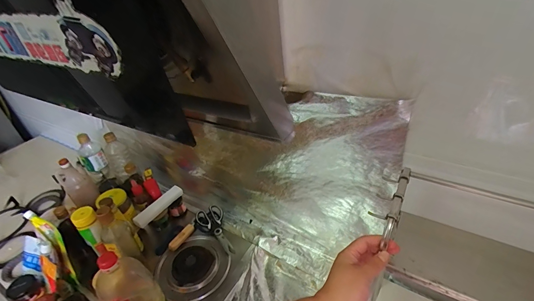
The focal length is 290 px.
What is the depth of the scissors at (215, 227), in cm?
91.5
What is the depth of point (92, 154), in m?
0.993
